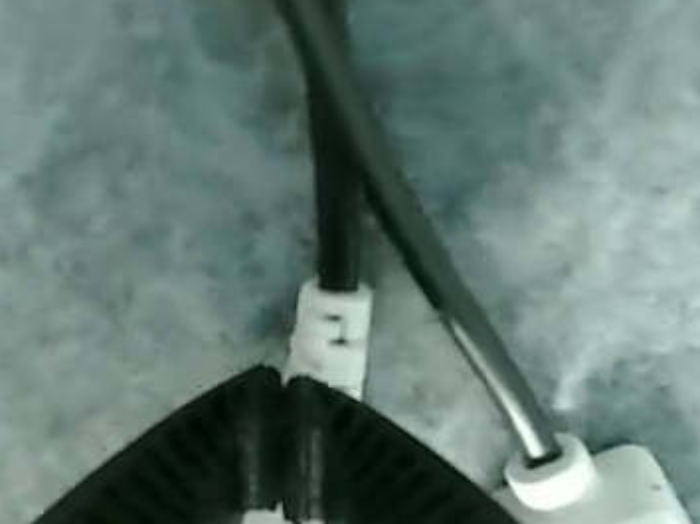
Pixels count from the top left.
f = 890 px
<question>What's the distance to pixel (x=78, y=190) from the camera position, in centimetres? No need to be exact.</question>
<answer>12 cm from the camera.</answer>
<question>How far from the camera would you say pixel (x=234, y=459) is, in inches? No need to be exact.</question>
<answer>About 4 in.</answer>
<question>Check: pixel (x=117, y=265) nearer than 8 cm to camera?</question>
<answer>No.</answer>
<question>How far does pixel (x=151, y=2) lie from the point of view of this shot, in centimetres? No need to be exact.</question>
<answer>I'd estimate 11 cm.</answer>
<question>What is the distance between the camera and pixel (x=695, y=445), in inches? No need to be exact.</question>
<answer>Looks like 5 in.</answer>
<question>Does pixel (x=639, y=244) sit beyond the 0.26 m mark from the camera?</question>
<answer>No.</answer>
